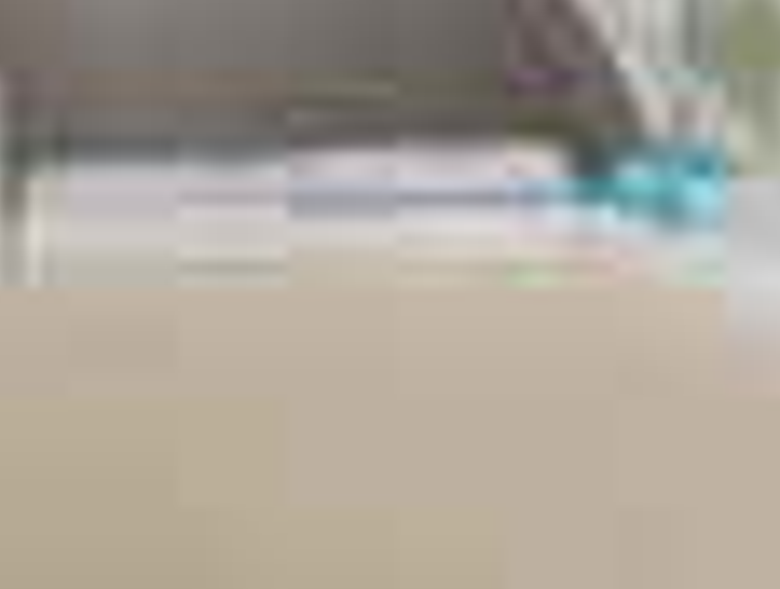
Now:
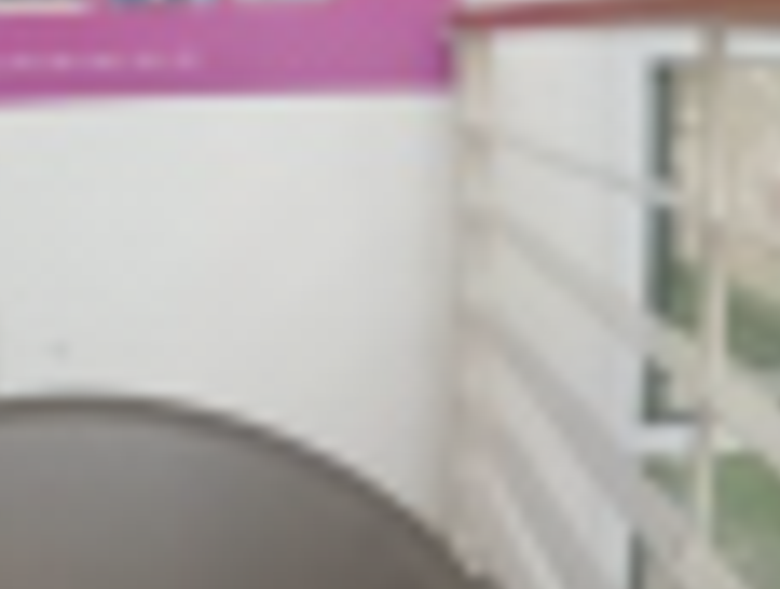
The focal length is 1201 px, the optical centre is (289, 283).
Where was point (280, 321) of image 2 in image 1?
out of view
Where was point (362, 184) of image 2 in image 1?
out of view
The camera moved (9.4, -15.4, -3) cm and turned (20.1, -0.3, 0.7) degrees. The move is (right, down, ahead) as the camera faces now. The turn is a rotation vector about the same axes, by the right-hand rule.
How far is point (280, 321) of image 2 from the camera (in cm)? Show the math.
Match in image 1: out of view, so can't triangulate
Depth: about 230.6 cm
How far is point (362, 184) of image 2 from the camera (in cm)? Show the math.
Match in image 1: out of view, so can't triangulate
Depth: about 226.1 cm
